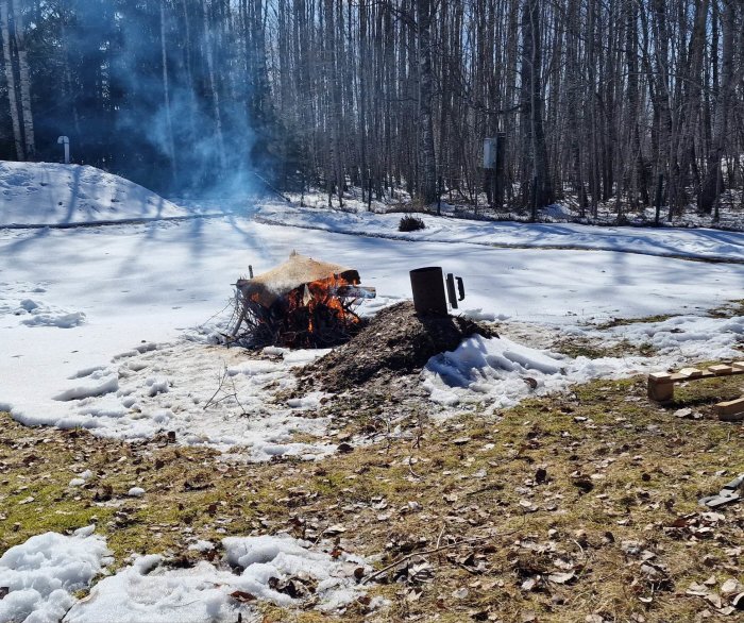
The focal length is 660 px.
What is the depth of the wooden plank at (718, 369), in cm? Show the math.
Endpoints: (709, 371), (732, 367)
Real span ≈ 18.0 cm
Span in pixels = √((732 − 709)² + (371 − 367)²) = 23 px
Distance from the camera = focal length × real span ÷ span in pixels = 660 × 18.0 ÷ 23 = 516.5 cm
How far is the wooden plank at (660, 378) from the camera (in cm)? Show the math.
Endpoints: (648, 379), (673, 380)
Real span ≈ 18.3 cm
Span in pixels = √((673 − 648)² + (380 − 379)²) = 25 px
Distance from the camera = focal length × real span ÷ span in pixels = 660 × 18.3 ÷ 25 = 483.1 cm
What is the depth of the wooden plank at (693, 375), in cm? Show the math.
Endpoints: (671, 378), (714, 373)
Real span ≈ 31.4 cm
Span in pixels = √((714 − 671)² + (378 − 373)²) = 43 px
Distance from the camera = focal length × real span ÷ span in pixels = 660 × 31.4 ÷ 43 = 482.0 cm
